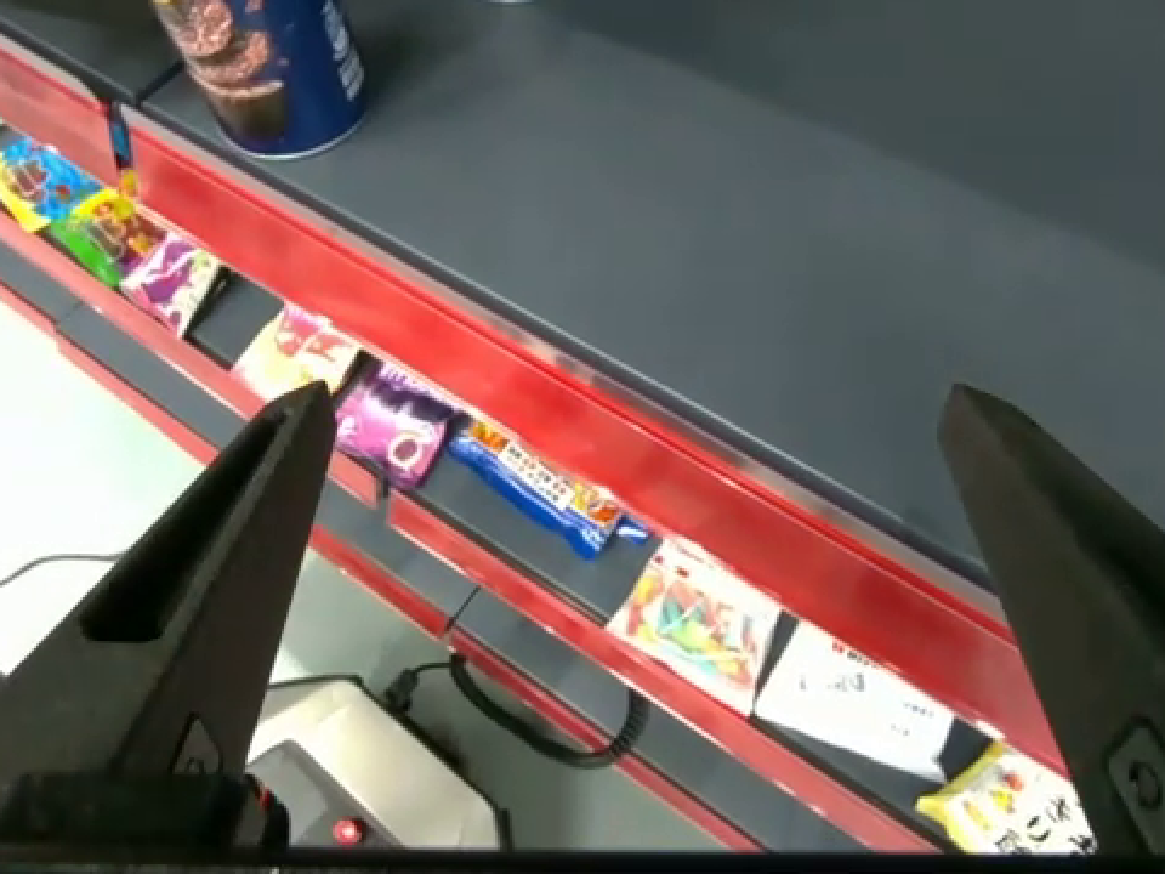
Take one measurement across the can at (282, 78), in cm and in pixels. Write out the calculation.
True span ≈ 6.0 cm
Edge pixels: (192, 78), (362, 78)
Span in the image = 362 - 192 = 170 px
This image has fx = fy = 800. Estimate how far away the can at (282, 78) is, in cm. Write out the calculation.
Depth = focal length · true span / span in the image = 800 · 6.0 / 170 = 28.2 cm
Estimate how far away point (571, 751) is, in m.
1.021
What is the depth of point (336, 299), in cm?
32.2
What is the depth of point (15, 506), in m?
1.278
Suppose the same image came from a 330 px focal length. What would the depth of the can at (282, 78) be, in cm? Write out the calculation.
Depth = focal length · true span / span in the image = 330 · 6.0 / 170 = 11.6 cm
